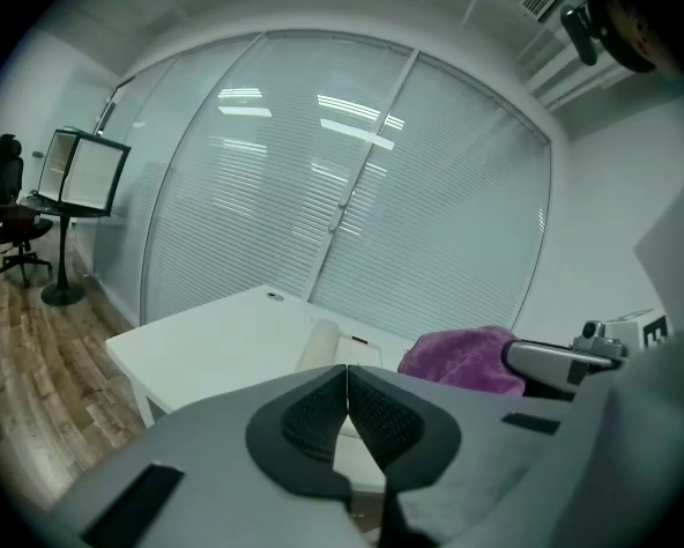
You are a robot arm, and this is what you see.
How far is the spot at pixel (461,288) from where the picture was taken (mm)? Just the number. 728
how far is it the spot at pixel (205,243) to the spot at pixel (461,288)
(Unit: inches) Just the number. 49.8
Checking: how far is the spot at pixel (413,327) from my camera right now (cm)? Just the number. 75.4
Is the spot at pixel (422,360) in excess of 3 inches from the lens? yes
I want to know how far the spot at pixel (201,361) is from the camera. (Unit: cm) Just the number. 22.2
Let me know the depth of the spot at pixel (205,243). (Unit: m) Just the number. 0.746
